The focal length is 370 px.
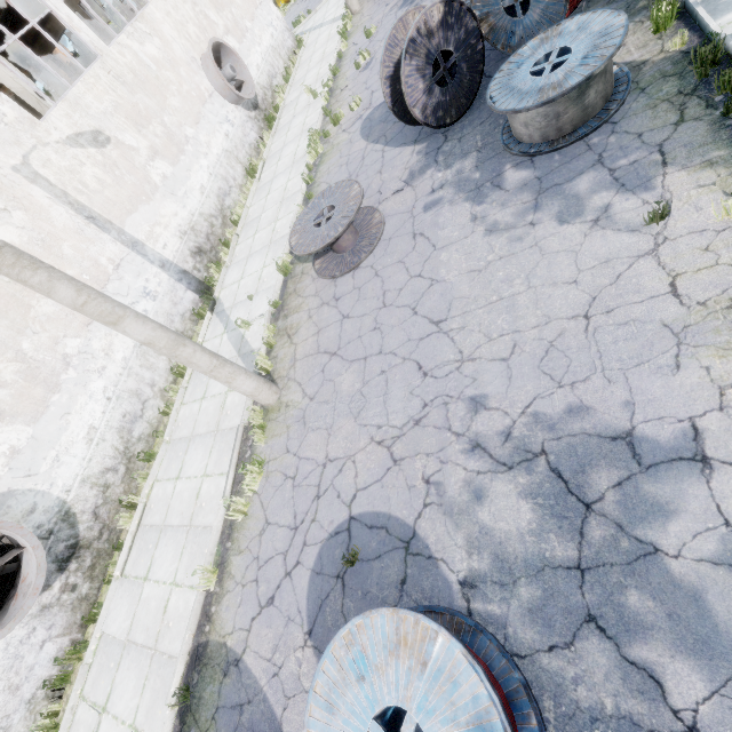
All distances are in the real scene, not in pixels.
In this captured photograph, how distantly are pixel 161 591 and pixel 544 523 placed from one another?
7061 millimetres

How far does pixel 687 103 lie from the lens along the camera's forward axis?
522 centimetres

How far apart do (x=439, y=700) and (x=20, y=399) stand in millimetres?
9411

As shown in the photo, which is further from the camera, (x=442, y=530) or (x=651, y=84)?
(x=651, y=84)

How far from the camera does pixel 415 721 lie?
3.12 m

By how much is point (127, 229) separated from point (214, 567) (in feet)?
30.8

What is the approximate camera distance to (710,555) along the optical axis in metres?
3.16

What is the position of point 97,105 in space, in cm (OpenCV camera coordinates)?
(-768, -745, 1048)

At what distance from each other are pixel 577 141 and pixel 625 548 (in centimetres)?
612

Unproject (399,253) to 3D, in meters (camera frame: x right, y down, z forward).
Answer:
(0.68, -2.29, 7.43)

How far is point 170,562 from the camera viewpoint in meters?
7.21

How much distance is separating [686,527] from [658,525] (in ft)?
0.67

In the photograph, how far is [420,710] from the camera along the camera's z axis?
312 centimetres

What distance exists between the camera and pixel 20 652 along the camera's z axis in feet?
22.7

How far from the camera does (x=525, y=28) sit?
7480 mm

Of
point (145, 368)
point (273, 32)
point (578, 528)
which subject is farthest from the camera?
point (273, 32)

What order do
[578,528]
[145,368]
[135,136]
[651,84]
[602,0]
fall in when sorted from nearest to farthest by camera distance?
[578,528], [651,84], [602,0], [145,368], [135,136]

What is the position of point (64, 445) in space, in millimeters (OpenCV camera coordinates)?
(-6723, 1773, 8164)

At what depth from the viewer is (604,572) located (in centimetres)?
350

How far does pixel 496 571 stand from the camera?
4012mm

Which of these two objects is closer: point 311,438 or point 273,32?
point 311,438

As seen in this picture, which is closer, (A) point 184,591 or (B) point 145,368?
(A) point 184,591

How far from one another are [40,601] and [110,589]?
1.18 metres
